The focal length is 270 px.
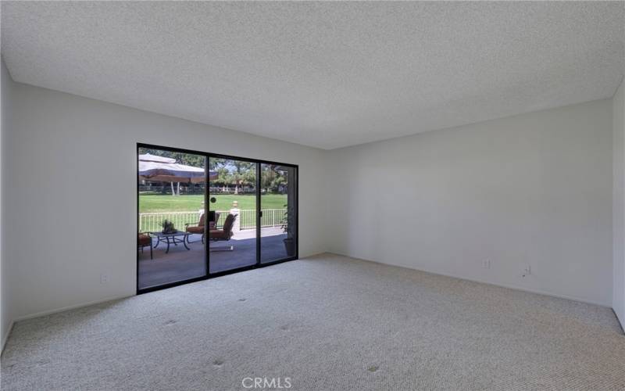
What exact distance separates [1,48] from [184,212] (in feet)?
8.75

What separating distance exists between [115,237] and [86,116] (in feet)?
4.99

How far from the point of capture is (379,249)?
18.1ft

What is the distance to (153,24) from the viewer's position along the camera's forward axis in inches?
75.2

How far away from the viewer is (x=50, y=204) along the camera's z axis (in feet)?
9.88

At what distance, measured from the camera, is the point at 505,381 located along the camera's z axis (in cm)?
195

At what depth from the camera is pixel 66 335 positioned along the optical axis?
2.56 meters

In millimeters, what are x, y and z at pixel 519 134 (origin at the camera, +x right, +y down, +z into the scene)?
(3019, -881, 3891)

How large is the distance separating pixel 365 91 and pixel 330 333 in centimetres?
260

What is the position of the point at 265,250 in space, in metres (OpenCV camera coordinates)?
(-1.07, 1.25, 6.05)

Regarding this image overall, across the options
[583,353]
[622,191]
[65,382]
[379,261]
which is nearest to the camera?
[65,382]

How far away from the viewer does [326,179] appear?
6.48 m

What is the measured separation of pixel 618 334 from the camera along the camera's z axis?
2600 millimetres

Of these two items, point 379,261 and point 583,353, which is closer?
point 583,353

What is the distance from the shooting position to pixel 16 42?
2.12 m

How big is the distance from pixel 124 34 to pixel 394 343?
3.39 metres

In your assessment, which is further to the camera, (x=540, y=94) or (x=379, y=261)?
(x=379, y=261)

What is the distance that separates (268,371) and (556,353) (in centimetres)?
244

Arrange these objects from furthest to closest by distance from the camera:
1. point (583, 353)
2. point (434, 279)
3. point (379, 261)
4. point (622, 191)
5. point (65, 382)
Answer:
1. point (379, 261)
2. point (434, 279)
3. point (622, 191)
4. point (583, 353)
5. point (65, 382)

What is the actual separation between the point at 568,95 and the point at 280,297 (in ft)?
14.2

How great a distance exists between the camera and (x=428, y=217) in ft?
15.8

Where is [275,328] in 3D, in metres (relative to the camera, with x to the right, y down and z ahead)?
(-0.38, 1.34, 2.71)

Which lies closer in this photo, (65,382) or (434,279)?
(65,382)
